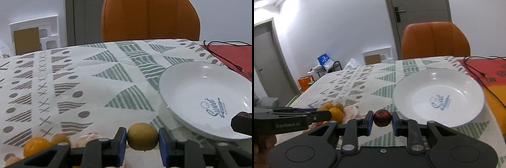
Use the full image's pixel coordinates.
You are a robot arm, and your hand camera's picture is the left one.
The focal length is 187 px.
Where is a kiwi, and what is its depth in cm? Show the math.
Location: (142, 136)
Endpoints: (142, 122), (142, 150)
Span in pixels = 150 - 122 = 28 px
Actual span ≈ 2.2 cm
Distance = focal length × actual span / span in pixels = 187 × 2.2 / 28 = 14.7 cm
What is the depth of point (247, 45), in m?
0.63
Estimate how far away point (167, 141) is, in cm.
11.4
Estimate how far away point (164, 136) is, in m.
0.12
